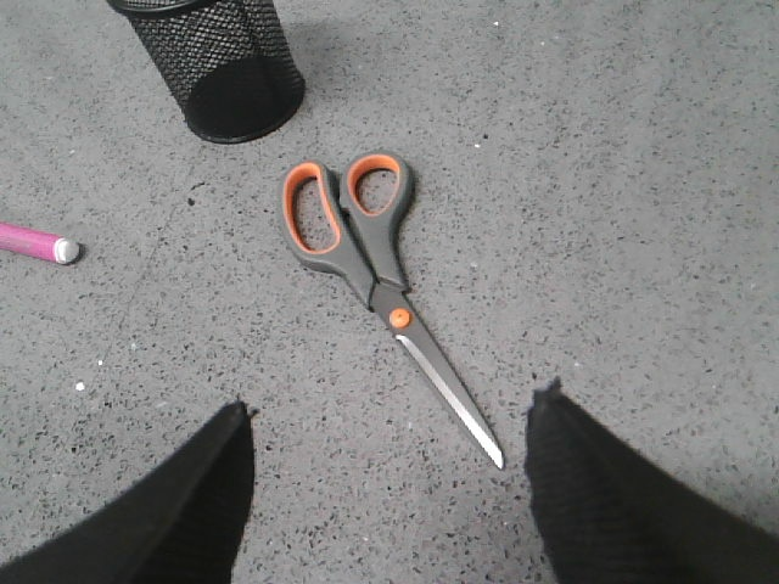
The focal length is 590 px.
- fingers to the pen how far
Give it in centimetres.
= 30.4
